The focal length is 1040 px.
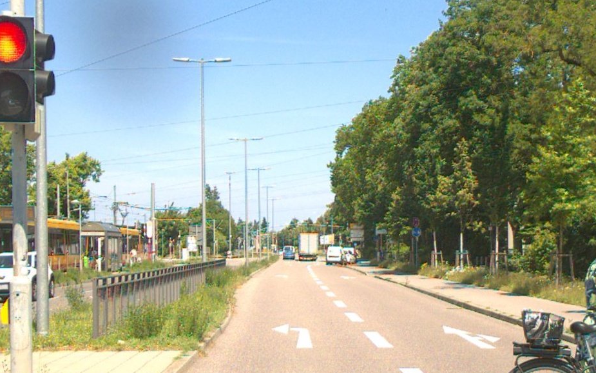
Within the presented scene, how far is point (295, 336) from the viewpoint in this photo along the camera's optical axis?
709 inches

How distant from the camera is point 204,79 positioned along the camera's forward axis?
42.1m

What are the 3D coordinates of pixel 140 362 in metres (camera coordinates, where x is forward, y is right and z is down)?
(12.64, -1.93, 2.05)

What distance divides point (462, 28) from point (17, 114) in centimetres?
5407

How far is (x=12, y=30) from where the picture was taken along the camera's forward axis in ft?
25.0

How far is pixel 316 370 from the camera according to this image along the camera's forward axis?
13021 millimetres

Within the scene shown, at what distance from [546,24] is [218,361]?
2467cm

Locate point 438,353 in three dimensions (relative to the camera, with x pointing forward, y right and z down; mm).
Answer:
(15207, 2075, 2341)

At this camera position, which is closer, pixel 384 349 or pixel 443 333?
pixel 384 349

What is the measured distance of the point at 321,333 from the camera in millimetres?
18708

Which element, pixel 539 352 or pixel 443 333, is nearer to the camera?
pixel 539 352

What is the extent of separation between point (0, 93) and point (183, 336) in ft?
27.8

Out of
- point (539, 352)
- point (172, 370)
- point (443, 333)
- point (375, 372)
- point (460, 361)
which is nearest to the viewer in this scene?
point (539, 352)

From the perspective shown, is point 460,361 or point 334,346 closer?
point 460,361

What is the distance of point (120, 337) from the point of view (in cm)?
1532

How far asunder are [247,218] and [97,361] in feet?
191

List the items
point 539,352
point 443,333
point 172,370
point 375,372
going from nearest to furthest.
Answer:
1. point 539,352
2. point 172,370
3. point 375,372
4. point 443,333

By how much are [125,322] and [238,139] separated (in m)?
55.3

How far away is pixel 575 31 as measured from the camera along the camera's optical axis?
32.1 meters

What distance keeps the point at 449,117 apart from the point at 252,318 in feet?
128

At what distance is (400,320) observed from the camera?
73.8ft

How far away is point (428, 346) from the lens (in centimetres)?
1624

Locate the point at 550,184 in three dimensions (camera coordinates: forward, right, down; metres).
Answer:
(31.02, 7.56, -0.06)
